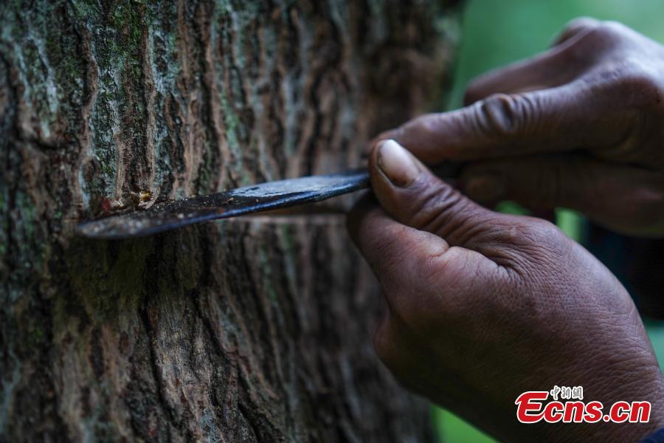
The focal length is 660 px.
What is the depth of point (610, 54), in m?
0.311
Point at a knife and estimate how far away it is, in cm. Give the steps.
Location: (234, 204)
Edges: (75, 231), (456, 163)
Size in pixels = √((456 - 75)² + (231 - 163)²) = 387 px
Physical size ≈ 14.5 cm
Depth = focal length × physical size / size in pixels = 660 × 14.5 / 387 = 24.7 cm
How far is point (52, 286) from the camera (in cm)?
25.4
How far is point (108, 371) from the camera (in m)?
0.256
